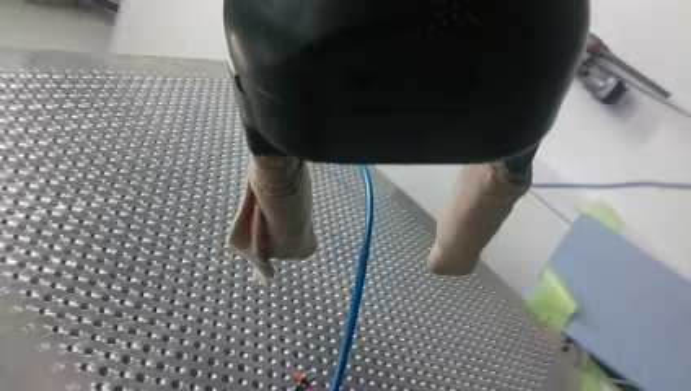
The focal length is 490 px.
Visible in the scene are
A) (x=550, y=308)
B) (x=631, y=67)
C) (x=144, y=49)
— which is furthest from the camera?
(x=144, y=49)

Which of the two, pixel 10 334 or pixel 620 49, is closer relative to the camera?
pixel 10 334

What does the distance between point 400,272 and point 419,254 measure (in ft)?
0.26

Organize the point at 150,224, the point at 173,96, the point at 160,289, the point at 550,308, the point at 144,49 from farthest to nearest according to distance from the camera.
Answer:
the point at 144,49, the point at 550,308, the point at 173,96, the point at 150,224, the point at 160,289

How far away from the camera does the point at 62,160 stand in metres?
0.54

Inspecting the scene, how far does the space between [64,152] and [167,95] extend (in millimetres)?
232

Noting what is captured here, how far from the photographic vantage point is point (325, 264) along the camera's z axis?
63.7cm

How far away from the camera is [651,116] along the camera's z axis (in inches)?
46.08

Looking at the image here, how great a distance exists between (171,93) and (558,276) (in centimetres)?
77.1

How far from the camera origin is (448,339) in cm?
65.4

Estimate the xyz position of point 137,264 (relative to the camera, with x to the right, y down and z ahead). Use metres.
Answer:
(-0.207, 0.052, 0.483)

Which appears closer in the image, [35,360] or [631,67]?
[35,360]

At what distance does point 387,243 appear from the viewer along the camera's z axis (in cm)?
75.6

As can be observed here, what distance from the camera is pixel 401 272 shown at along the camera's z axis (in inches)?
28.22

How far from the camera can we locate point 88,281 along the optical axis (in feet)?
1.45

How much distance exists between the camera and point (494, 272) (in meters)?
0.87

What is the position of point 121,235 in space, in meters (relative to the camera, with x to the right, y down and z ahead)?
(-0.231, 0.025, 0.499)

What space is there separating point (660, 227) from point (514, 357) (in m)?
0.72

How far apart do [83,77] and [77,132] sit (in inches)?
5.13

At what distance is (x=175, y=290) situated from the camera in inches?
19.08

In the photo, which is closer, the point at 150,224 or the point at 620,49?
the point at 150,224

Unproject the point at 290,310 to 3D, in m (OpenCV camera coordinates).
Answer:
(-0.066, 0.109, 0.543)

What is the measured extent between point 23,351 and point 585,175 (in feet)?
4.06
